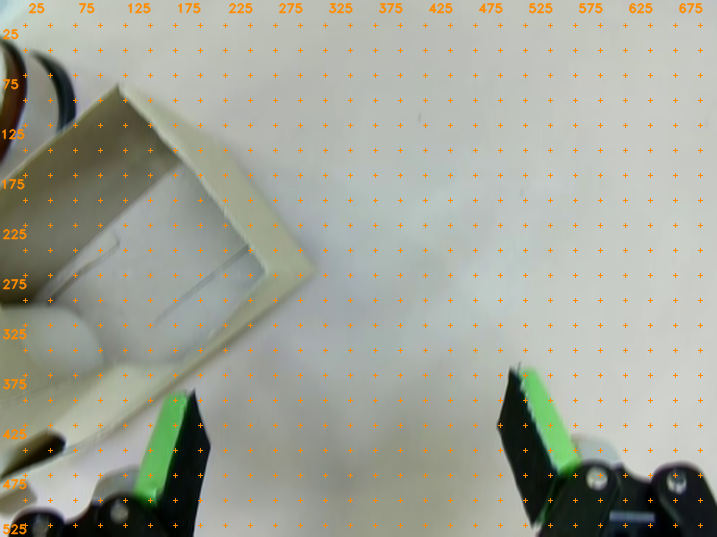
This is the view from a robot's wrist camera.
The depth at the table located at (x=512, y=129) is 23.8 cm.
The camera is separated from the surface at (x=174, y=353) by 24.5 cm.
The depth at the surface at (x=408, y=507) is 23.3 cm.
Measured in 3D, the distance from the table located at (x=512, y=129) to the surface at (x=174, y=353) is 19.8 cm.
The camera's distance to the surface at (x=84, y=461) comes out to 24.6 cm.
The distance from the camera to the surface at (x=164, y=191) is 24.9 cm.
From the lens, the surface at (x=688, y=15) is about 23.3 cm away.
